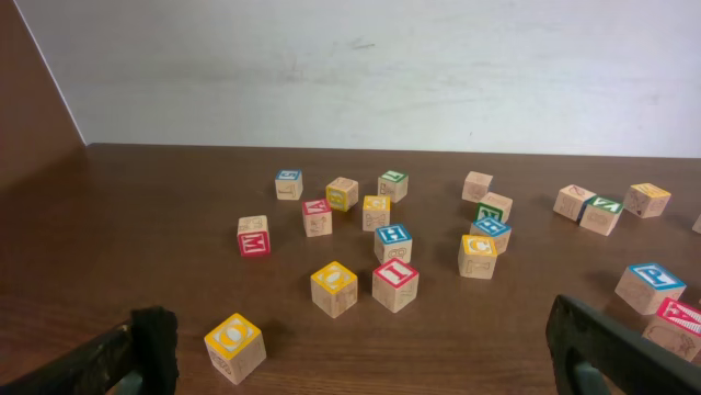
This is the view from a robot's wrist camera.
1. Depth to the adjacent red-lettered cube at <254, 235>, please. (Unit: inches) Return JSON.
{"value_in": 14.8}
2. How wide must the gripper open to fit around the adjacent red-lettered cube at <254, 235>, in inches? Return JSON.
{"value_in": 1.2}
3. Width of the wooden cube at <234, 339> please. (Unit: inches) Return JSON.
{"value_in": 1.6}
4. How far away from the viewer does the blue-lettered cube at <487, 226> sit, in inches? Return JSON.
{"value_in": 14.8}
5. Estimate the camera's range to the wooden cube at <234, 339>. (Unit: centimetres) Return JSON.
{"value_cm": 25.5}
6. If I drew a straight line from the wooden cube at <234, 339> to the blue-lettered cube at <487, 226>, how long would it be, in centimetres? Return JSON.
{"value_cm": 26.7}
